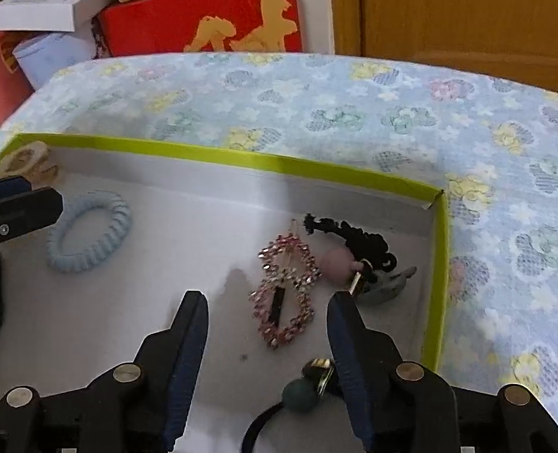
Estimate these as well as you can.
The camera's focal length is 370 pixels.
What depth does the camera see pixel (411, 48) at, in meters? Depth: 0.784 m.
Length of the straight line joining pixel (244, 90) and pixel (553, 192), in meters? They're about 0.219 m apart.
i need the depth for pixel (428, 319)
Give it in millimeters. I'd say 116 mm.
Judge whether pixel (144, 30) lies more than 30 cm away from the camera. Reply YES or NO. YES
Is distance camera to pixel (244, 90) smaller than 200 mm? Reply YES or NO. NO
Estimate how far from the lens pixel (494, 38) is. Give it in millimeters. Maybe 732 mm.
